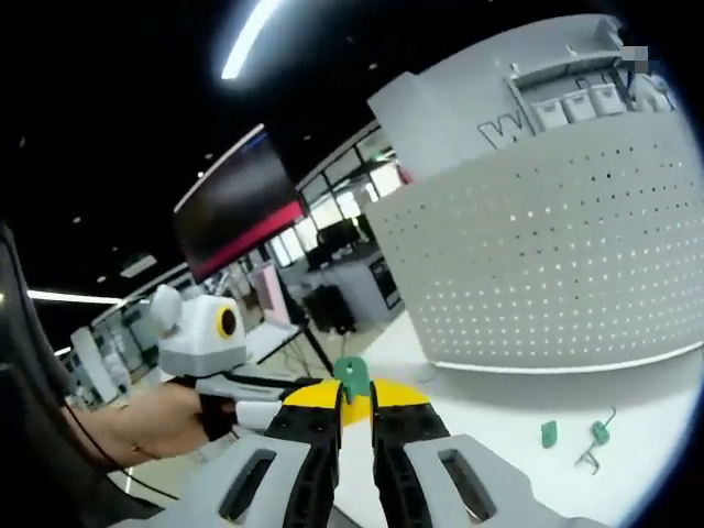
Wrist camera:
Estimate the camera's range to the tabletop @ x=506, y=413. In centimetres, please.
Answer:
approximately 26.7 centimetres
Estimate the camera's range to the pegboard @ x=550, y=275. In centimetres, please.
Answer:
approximately 23.7 centimetres
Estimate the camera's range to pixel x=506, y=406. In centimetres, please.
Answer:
approximately 27.9 centimetres
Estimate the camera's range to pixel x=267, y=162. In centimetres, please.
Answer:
approximately 60.1 centimetres
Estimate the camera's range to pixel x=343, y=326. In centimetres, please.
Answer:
approximately 276.7 centimetres
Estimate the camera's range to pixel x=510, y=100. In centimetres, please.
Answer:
approximately 156.7 centimetres
